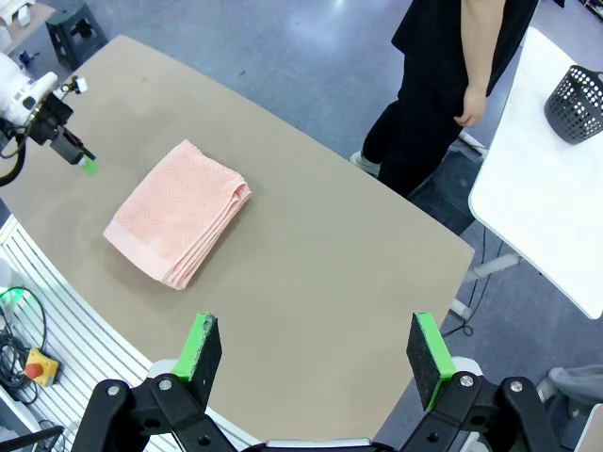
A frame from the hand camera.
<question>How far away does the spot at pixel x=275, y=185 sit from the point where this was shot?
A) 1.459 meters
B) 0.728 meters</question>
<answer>B)</answer>
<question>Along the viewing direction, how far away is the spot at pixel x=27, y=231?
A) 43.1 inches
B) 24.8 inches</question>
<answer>B)</answer>
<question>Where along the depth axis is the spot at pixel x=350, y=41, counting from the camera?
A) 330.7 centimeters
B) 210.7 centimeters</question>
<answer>B)</answer>
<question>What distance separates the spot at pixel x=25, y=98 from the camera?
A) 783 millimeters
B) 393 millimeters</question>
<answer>B)</answer>
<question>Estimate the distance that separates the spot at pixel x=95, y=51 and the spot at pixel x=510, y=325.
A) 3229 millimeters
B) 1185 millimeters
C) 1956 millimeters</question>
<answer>A)</answer>
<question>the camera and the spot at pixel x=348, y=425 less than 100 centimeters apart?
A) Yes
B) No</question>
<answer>A)</answer>
